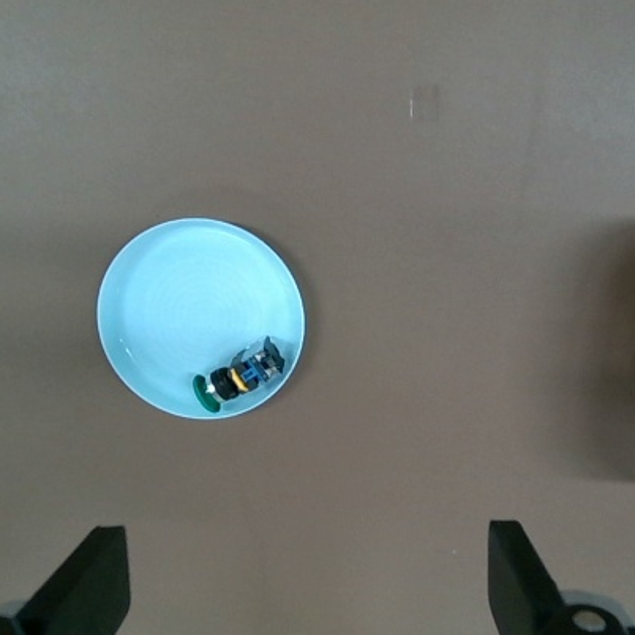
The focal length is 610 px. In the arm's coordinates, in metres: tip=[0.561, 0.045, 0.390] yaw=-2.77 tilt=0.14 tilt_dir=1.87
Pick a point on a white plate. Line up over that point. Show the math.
White plate: pixel (196, 288)
Where the gripper would land: (343, 271)
Offset right in the picture ≈ -0.133 m
Offset up in the picture ≈ -0.013 m
Picture right, in the arm's axes = (cos(yaw), sin(yaw)) = (cos(-2.77), sin(-2.77)) = (-0.932, -0.363)
Picture up, in the arm's axes = (-sin(yaw), cos(yaw)) = (0.363, -0.932)
Move = offset right × picture right + offset up × picture up = -0.133 × (-0.932, -0.363) + (-0.013) × (0.363, -0.932) = (0.119, 0.060) m
Goal = tip + move = (0.561, 0.045) + (0.119, 0.060) = (0.680, 0.105) m
Distance to move = √(0.119² + 0.060²) = 0.133 m
Lined up before the move (within 0.02 m)? 0.133 ≥ 0.02, so no
